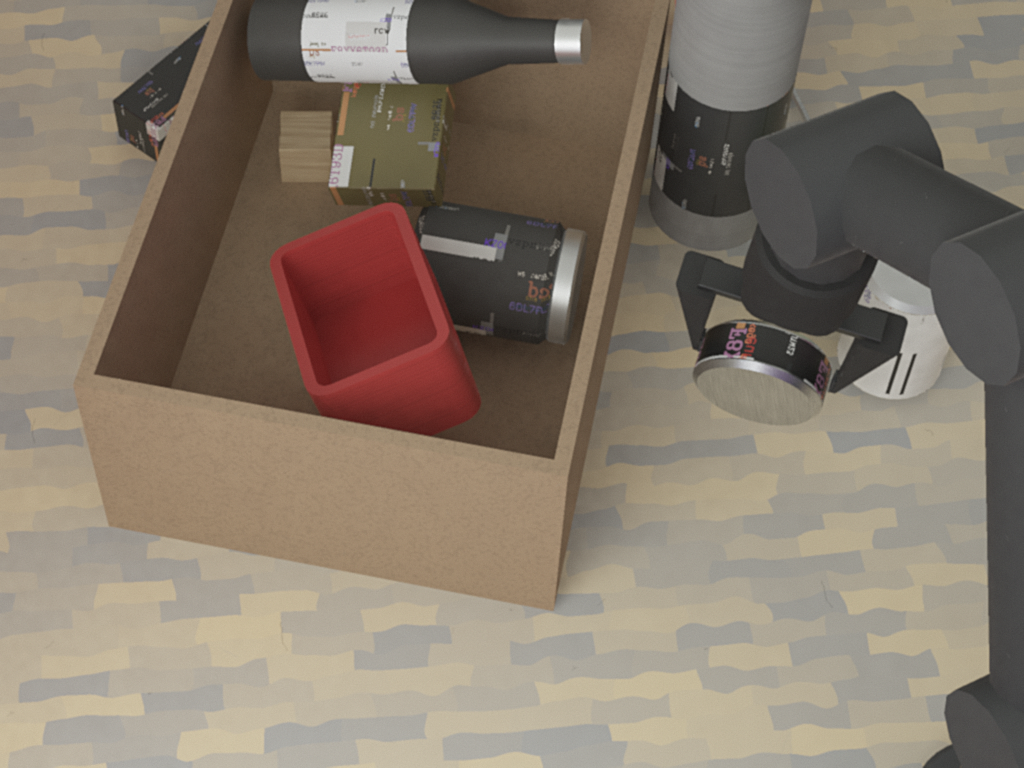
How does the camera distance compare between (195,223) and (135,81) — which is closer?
(195,223)

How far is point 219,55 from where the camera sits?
1.429 meters

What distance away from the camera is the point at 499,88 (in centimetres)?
156.1

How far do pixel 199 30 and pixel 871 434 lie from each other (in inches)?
22.98

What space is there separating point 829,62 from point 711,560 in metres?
0.458

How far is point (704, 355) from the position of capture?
134.2 centimetres

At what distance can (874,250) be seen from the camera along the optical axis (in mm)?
1070

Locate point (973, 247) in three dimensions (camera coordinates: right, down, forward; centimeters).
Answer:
(21.2, -6.3, 97.3)

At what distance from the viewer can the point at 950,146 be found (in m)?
1.609

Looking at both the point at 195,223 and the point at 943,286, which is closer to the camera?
the point at 943,286

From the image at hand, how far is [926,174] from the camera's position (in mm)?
1052

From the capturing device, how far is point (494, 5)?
1.490 m

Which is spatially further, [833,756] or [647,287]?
[647,287]

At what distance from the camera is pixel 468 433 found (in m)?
1.449

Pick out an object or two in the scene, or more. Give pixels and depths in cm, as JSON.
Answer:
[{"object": "cube", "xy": [306, 146], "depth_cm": 153.6}, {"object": "bottle", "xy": [402, 40], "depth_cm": 141.2}]

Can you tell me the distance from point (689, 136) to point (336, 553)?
37.4cm

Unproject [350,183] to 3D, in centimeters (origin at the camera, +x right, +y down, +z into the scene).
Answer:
(-11.0, -13.6, 144.1)

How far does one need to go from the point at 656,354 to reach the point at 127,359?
14.91 inches
